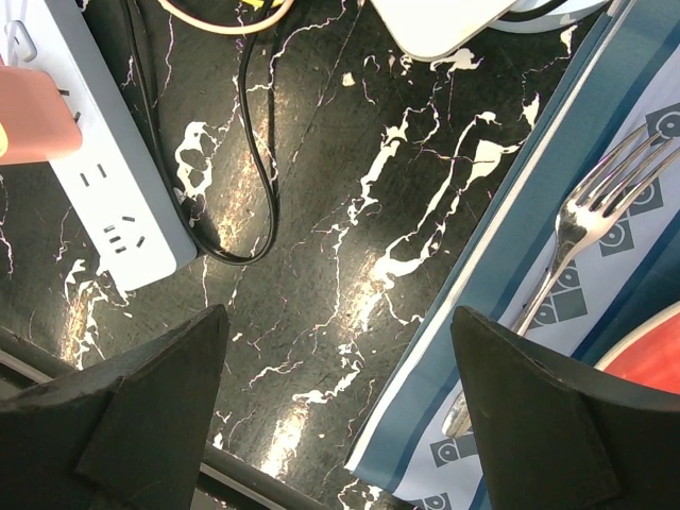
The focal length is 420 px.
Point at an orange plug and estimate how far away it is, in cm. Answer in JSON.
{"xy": [38, 130], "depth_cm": 19.1}
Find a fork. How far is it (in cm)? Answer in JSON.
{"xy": [598, 201], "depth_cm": 19.9}
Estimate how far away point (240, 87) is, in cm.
22.0
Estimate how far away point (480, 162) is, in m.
0.209
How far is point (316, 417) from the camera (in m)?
0.272
